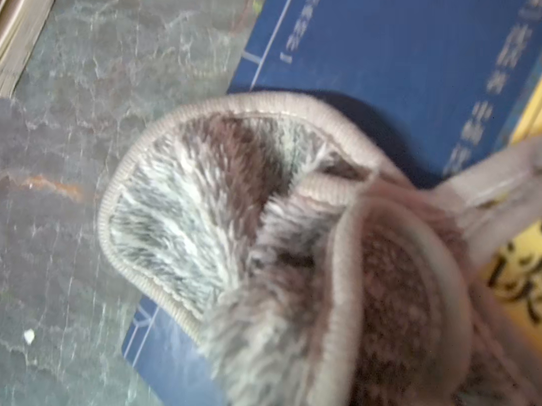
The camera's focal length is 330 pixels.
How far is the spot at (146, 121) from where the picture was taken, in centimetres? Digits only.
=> 15.8
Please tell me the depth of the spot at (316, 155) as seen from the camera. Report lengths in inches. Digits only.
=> 3.9
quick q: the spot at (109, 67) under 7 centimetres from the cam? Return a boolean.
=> false
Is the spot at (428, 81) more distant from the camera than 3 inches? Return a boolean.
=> true
